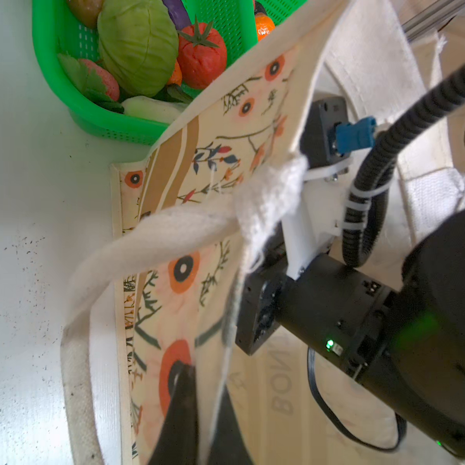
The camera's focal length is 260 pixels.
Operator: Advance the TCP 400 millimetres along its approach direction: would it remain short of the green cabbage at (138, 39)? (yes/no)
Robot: no
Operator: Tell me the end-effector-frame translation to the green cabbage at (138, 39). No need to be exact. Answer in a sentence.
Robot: In the gripper's own frame, the offset from the fingertips to the green cabbage at (138, 39) is 6 centimetres to the left, 13 centimetres up and 26 centimetres forward.
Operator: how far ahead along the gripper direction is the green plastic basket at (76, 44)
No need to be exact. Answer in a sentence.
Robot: Counting only the direction the gripper points, the green plastic basket at (76, 44) is ahead of the jaw tips by 32 centimetres.
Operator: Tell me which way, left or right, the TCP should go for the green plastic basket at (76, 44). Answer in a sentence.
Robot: To line up with the green plastic basket at (76, 44), the gripper must shift left.
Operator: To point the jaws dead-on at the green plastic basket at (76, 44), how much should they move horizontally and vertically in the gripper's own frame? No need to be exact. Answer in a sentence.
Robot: The in-plane displacement from the gripper axis to the green plastic basket at (76, 44) amounts to 15 centimetres to the left and 14 centimetres up.
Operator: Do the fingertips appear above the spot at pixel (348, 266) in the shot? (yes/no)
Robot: No.
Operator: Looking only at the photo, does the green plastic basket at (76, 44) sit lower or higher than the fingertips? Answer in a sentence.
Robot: The green plastic basket at (76, 44) is higher in the photo.
